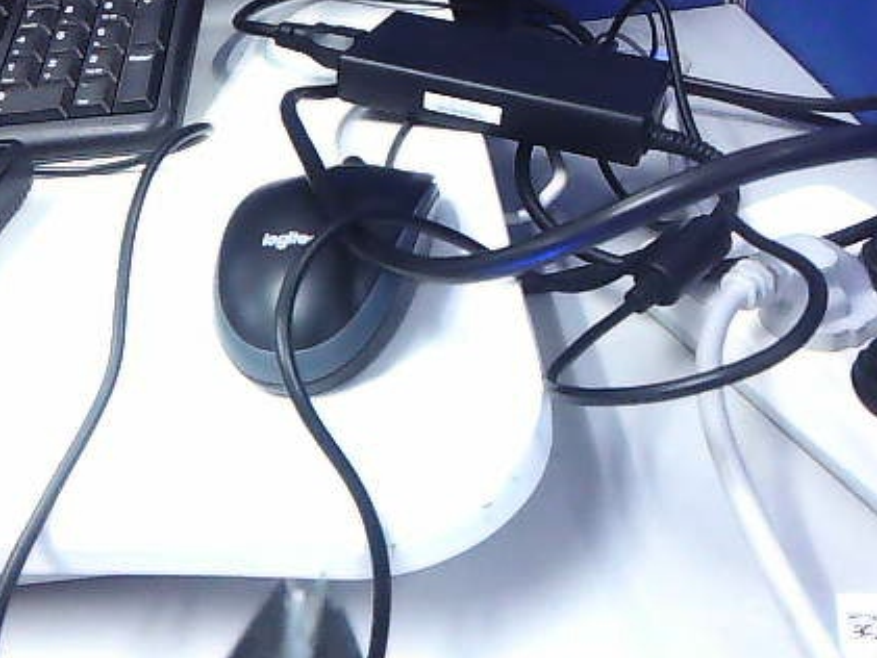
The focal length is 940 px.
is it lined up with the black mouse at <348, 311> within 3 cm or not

Nope

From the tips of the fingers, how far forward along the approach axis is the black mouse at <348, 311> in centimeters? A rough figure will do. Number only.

14

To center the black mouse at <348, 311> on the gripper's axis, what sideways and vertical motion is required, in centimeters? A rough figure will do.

1 left, then 7 down

